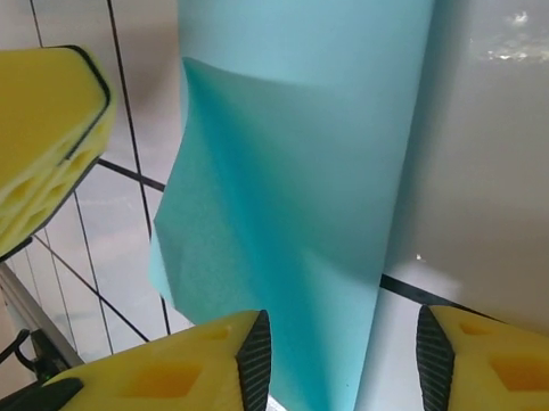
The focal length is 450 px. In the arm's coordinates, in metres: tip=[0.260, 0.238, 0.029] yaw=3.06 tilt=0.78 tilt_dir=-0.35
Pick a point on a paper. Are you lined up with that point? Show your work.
Paper: at (301, 59)
Where the gripper would land if lowered straight down: (399, 293)
Error right in the picture ≈ -0.028 m
Error up in the picture ≈ 0.054 m
Picture right, in the arm's axes = (cos(yaw), sin(yaw)) = (cos(3.06), sin(3.06)) = (-0.997, 0.082)
Picture up, in the arm's axes = (-sin(yaw), cos(yaw)) = (-0.082, -0.997)
Move = error right × picture right + error up × picture up = -0.028 × (-0.997, 0.082) + 0.054 × (-0.082, -0.997) = (0.023, -0.056) m
Goal = tip + move = (0.260, 0.238) + (0.023, -0.056) = (0.283, 0.182) m
Length of the move = √(0.023² + (-0.056)²) = 0.061 m
Lined up (within 0.02 m)? 0.061 ≥ 0.02, so no
